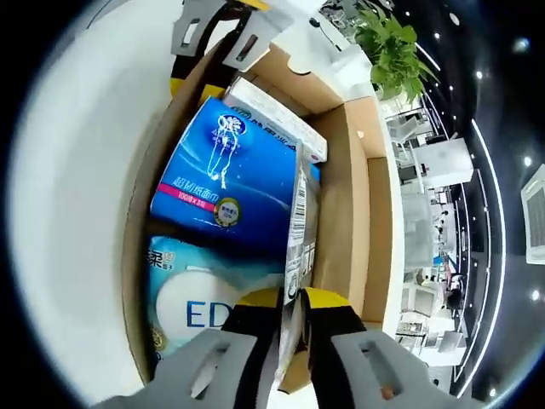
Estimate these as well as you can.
Find the distance between the spot at [323, 309] and the spot at [256, 55]. Answer in m.
Answer:
The distance is about 0.183 m.
Find the distance between the spot at [283, 93] and the spot at [232, 315]. Answer in m.
Answer:
The distance is about 0.216 m.
Find the distance between the spot at [223, 169] and the spot at [383, 160]. Answer in m.
Answer:
The distance is about 0.300 m.
Who is nearer to the camera, the spot at [232, 315] or the spot at [283, 93]?
Answer:
The spot at [232, 315] is the nearer one.
